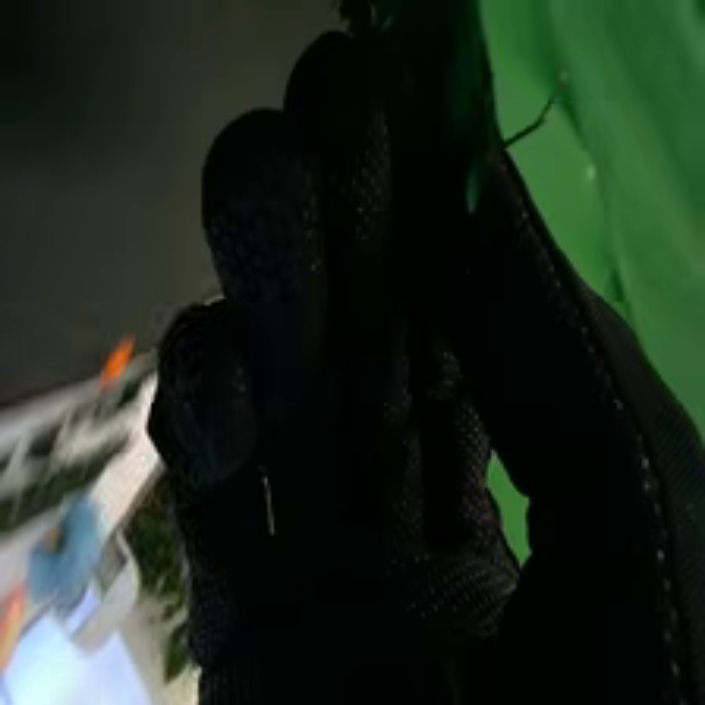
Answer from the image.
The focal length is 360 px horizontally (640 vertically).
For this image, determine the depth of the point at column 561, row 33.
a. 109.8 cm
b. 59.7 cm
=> a.
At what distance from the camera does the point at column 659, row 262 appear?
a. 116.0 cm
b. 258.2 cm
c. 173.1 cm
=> a.
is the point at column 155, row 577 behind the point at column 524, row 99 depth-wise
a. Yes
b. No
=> a.
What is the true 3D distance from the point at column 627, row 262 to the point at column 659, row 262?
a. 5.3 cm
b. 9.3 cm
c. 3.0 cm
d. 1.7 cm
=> b.
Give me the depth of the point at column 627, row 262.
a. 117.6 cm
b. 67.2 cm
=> a.
